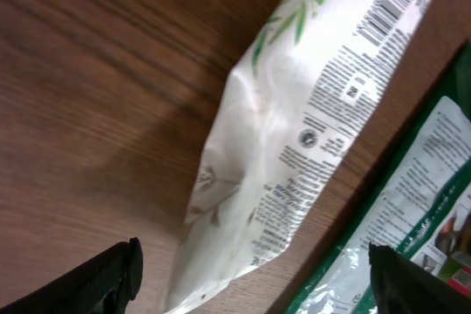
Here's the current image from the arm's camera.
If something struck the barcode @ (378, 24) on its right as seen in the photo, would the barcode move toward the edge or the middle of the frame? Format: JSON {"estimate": "the middle"}
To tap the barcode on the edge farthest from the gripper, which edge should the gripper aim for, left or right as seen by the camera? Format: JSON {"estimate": "right"}
